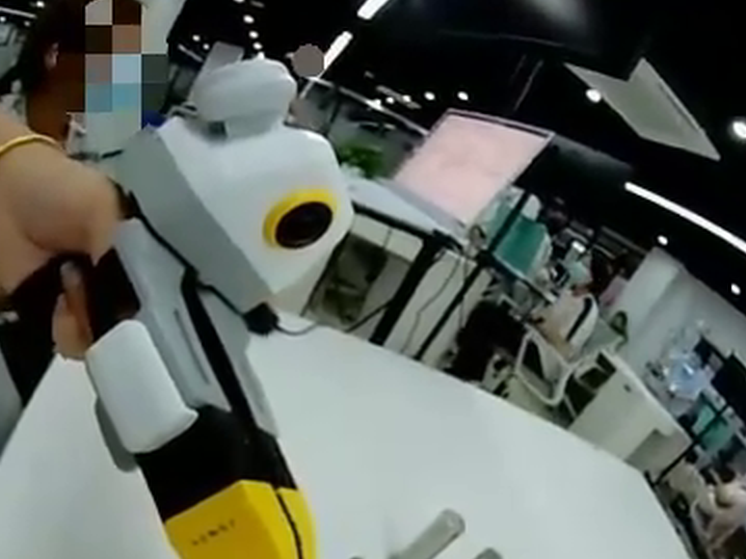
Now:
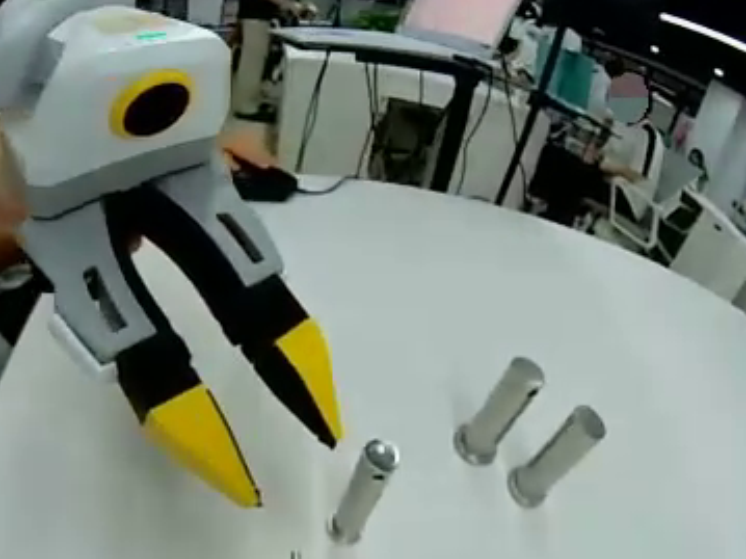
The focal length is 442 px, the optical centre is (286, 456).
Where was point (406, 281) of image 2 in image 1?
[358, 431]
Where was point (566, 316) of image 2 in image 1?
[480, 474]
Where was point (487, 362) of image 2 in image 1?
[417, 505]
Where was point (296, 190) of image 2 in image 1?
[276, 327]
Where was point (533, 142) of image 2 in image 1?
[469, 297]
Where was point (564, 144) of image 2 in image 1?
[496, 300]
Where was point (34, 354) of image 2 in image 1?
[45, 419]
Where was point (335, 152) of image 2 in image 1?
hidden
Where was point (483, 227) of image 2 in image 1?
[422, 388]
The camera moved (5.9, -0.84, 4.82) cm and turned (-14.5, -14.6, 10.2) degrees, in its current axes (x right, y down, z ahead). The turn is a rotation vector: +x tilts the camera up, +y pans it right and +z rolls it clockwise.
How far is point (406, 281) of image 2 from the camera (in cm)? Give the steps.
In image 1: (358, 431)
Lens distortion: too large to triangulate
Estimated depth ≈ 30.9 cm
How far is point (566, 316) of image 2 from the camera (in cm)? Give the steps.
In image 1: (480, 474)
Lens distortion: too large to triangulate
Estimated depth ≈ 31.8 cm
